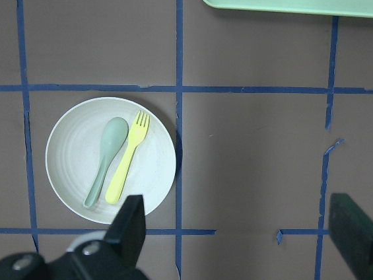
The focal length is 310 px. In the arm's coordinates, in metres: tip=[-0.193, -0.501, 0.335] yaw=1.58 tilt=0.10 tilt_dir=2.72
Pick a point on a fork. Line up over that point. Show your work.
Fork: pixel (127, 158)
Spot straight below the gripper: (217, 128)
Gap right in the image: about -0.140 m
Gap up in the image: about -0.043 m
Image right, in the arm's axes = (cos(yaw), sin(yaw)) = (cos(1.58), sin(1.58)) = (-0.009, 1.000)
Image up, in the arm's axes = (-sin(yaw), cos(yaw)) = (-1.000, -0.009)
Move = gap right * image right + gap up * image up = -0.140 * (-0.009, 1.000) + (-0.043) * (-1.000, -0.009) = (0.044, -0.140) m
New position = tip + move = (-0.193, -0.501) + (0.044, -0.140) = (-0.149, -0.641) m
Distance to move = sqrt(0.044^2 + (-0.140)^2) = 0.147 m
Lined up already (within 0.02 m)? 0.147 >= 0.02, so no
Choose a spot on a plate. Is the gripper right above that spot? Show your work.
Plate: pixel (70, 162)
Spot straight below the gripper: (217, 128)
Gap right in the image: about -0.233 m
Gap up in the image: about -0.051 m
Image right, in the arm's axes = (cos(yaw), sin(yaw)) = (cos(1.58), sin(1.58)) = (-0.009, 1.000)
Image up, in the arm's axes = (-sin(yaw), cos(yaw)) = (-1.000, -0.009)
Move = gap right * image right + gap up * image up = -0.233 * (-0.009, 1.000) + (-0.051) * (-1.000, -0.009) = (0.053, -0.233) m
New position = tip + move = (-0.193, -0.501) + (0.053, -0.233) = (-0.140, -0.734) m
Distance to move = sqrt(0.053^2 + (-0.233)^2) = 0.239 m
Lined up (within 0.02 m)? 0.239 >= 0.02, so no
